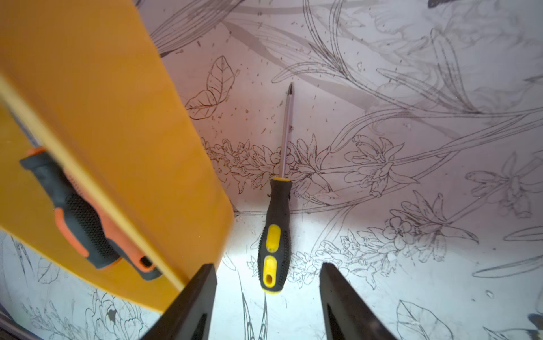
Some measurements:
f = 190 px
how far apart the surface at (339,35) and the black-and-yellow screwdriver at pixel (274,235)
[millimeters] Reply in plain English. It's about 156 millimeters.
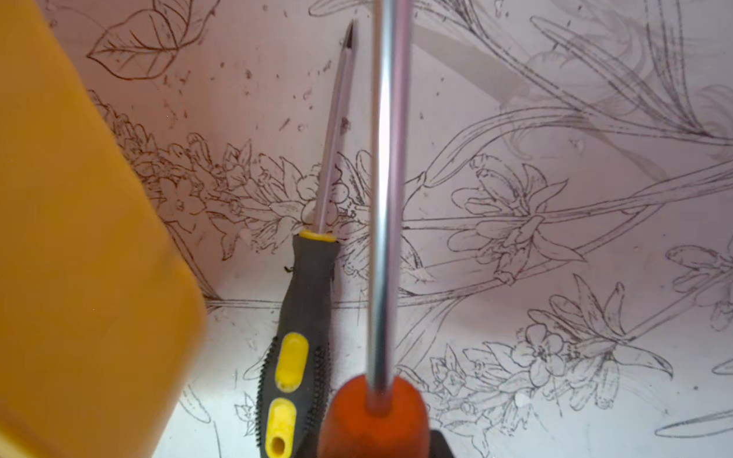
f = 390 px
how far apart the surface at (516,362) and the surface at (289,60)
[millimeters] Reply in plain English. It's about 141 millimeters.
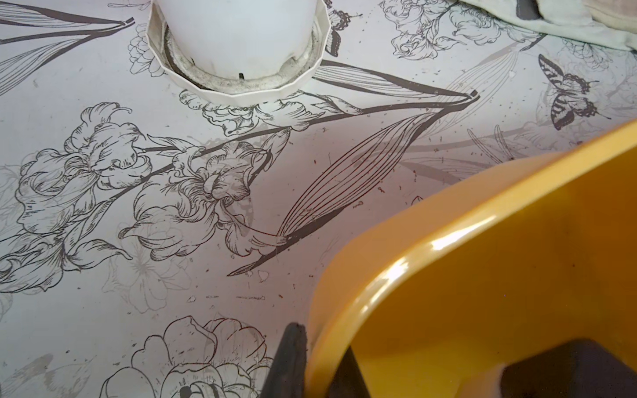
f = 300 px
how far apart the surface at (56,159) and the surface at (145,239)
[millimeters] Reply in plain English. It's about 97 millimeters.
